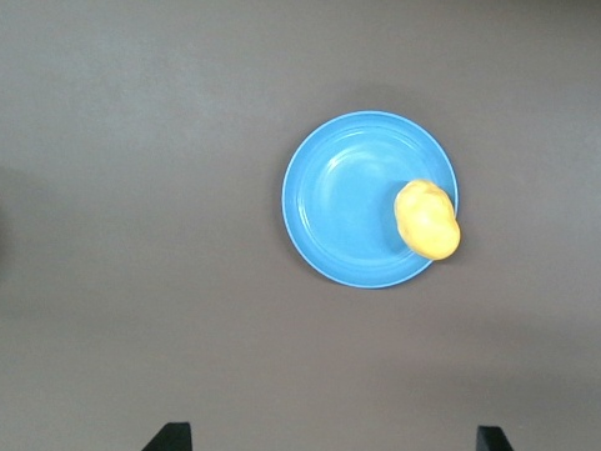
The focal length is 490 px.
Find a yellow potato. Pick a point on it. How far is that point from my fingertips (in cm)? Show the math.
Where the fingertips would meet: pixel (338, 436), depth ≈ 16.4 cm
Yellow potato: pixel (424, 209), depth ≈ 51.6 cm
Forward = object depth − fingertip depth = 51.6 − 16.4 = 35.2 cm
Right of the fingertips ≈ 6.8 cm
Down from the fingertips ≈ -11.4 cm
Straight-line distance = √(forward² + right² + down²) = √(35.2² + 6.8² + (-11.4)²) = 37.6 cm
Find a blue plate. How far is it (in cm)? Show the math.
Pixel: (349, 170)
Edge pixels: (330, 277), (404, 117)
Apparent span = √((404 − 330)² + (277 − 117)²) = 176 px
Real span ≈ 20.1 cm
Distance = focal length × real span ÷ apparent span = 490 × 20.1 ÷ 176 = 56.0 cm
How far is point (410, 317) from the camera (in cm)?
59.1
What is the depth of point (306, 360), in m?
0.594
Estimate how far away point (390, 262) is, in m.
0.571
